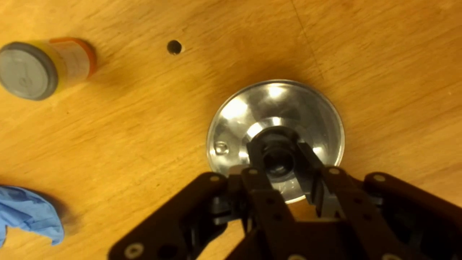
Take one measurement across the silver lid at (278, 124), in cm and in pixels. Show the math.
True size ≈ 8.8 cm
Endpoints: (208, 131), (340, 119)
Size in the image = √((340 − 208)² + (131 − 119)²) = 133 px
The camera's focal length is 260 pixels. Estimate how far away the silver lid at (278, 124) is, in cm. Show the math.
Depth = focal length × true size ÷ size in the image = 260 × 8.8 ÷ 133 = 17.2 cm
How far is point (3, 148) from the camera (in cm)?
20.1
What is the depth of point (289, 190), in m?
0.195
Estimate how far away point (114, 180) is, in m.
0.213
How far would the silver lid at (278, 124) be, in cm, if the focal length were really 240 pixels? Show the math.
Depth = focal length × true size ÷ size in the image = 240 × 8.8 ÷ 133 = 15.9 cm
